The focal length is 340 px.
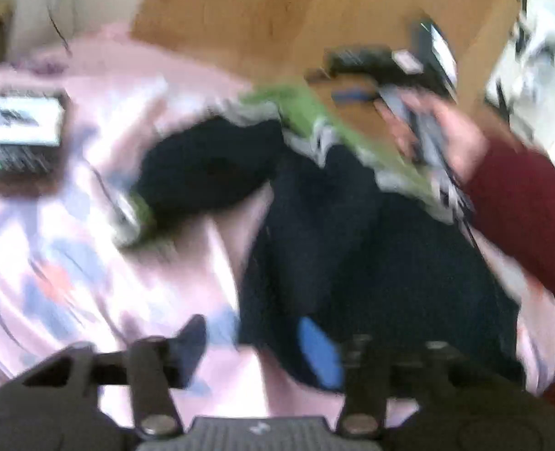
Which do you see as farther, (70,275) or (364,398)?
(70,275)

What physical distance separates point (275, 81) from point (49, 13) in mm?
487

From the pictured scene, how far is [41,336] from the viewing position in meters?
0.14

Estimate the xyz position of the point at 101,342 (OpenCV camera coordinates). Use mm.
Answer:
(-88, 58, 147)

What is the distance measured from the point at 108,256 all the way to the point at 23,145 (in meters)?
0.12

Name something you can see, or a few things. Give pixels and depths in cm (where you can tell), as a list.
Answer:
- small sweater [365, 258]
- phone [18, 130]: 19.8 cm
- pink floral bedsheet [22, 276]: 14.7 cm

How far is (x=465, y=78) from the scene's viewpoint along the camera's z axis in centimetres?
65.3

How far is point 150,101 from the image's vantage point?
0.32 metres

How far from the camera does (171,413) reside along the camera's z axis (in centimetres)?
5.9

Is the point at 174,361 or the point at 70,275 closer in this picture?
the point at 174,361

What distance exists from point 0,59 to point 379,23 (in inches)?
28.50

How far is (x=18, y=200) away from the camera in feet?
0.55

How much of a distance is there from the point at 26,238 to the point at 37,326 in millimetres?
54

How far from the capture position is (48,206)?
0.579 ft

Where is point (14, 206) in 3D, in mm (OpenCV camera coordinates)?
(-163, -14, 165)

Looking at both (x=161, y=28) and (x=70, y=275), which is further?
(x=161, y=28)

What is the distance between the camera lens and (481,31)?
1.934 ft

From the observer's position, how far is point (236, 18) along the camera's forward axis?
0.56 metres
